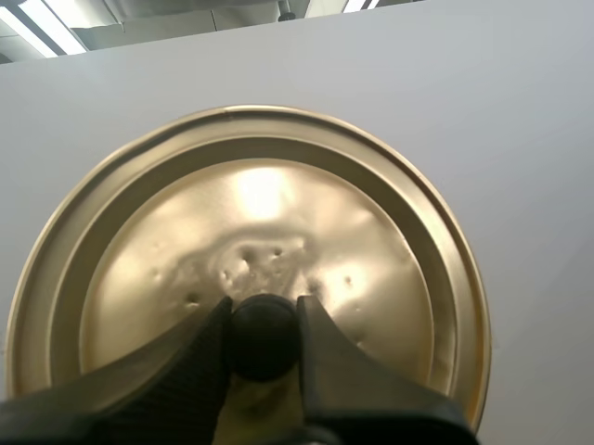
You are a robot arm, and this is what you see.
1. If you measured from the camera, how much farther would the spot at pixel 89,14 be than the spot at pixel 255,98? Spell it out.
One hundred ninety centimetres
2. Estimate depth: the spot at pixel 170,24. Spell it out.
Two hundred fifty-three centimetres
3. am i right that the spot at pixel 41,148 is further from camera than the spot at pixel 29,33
No
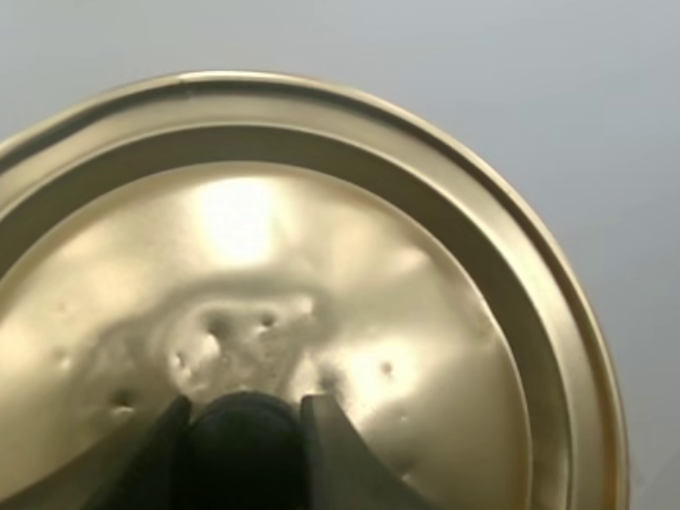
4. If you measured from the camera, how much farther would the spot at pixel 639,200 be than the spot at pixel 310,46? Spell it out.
Thirteen centimetres
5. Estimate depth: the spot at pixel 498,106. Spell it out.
Thirty-eight centimetres
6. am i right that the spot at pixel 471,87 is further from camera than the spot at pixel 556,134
No
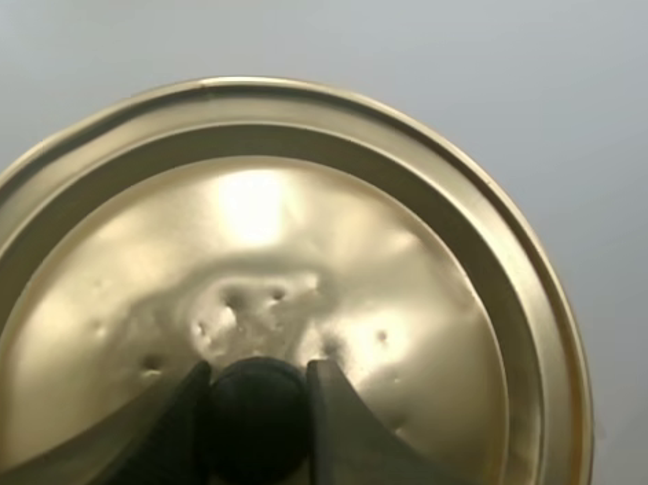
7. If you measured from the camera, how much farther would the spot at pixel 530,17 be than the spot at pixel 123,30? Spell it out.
Six centimetres
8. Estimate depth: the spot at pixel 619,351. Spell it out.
Forty-seven centimetres
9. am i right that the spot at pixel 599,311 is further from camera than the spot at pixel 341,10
Yes
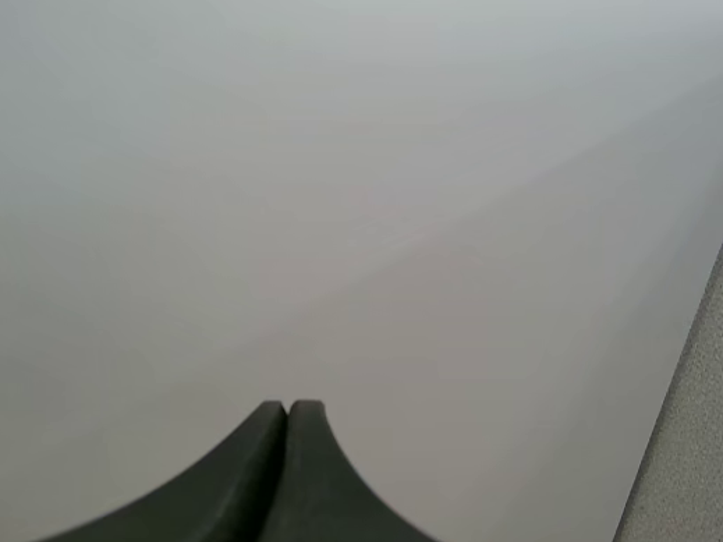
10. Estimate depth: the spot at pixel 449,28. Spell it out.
Thirty-two centimetres
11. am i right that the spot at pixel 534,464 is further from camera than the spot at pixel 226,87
Yes
